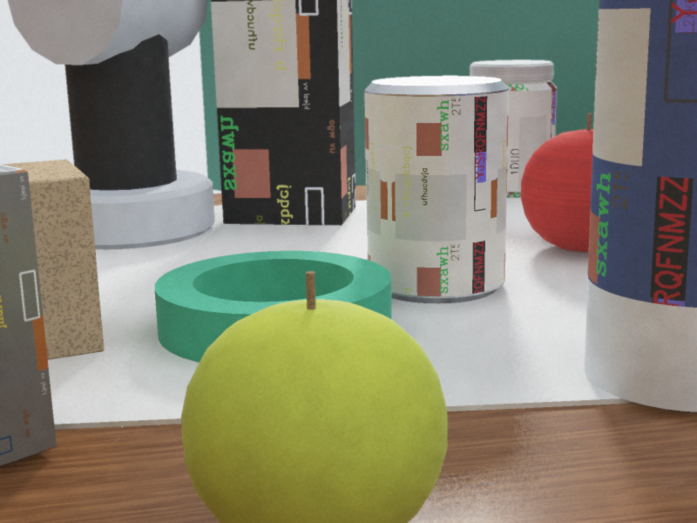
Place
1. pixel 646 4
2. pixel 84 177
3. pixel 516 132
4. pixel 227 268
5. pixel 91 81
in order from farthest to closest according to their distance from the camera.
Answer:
pixel 516 132, pixel 91 81, pixel 227 268, pixel 84 177, pixel 646 4

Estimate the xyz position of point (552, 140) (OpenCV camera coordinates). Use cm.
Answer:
(12.3, -7.2, 57.8)

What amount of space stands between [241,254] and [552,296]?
163 millimetres

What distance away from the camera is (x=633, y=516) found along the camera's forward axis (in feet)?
0.940

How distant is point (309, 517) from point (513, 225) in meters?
0.455

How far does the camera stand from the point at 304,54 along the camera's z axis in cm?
65.2

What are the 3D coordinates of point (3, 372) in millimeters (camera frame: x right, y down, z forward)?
(-114, 37, 317)

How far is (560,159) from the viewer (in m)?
0.560

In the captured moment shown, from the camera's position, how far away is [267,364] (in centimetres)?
24.3

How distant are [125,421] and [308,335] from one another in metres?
0.137

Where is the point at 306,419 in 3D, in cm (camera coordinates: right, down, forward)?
(-1.0, 3.9, 23.6)

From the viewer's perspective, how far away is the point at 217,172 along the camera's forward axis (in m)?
6.153

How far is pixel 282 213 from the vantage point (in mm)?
683

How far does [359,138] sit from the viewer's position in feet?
17.243

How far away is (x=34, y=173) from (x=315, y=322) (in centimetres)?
22.2

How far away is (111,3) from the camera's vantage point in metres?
0.582

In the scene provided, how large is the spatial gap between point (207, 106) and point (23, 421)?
5.909m

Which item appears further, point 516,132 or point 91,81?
point 516,132

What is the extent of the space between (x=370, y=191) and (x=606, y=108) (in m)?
0.168

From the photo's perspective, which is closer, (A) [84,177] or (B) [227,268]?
(A) [84,177]

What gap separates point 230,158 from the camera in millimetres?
679

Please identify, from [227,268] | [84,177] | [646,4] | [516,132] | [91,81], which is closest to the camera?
[646,4]

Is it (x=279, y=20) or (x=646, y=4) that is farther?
(x=279, y=20)
